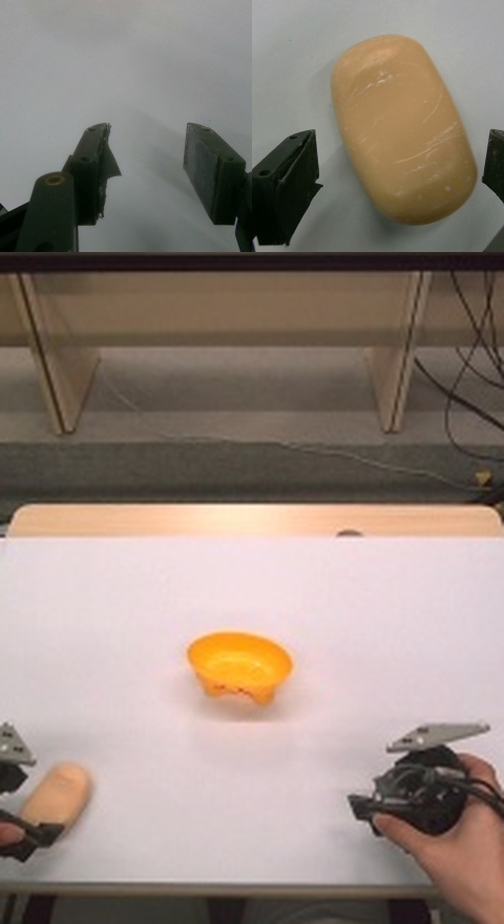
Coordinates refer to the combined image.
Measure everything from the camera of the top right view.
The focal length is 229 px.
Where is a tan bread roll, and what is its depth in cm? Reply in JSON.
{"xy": [402, 126], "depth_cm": 10.0}
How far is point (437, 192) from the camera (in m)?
0.10
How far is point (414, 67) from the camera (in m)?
0.11
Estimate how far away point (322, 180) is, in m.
0.12
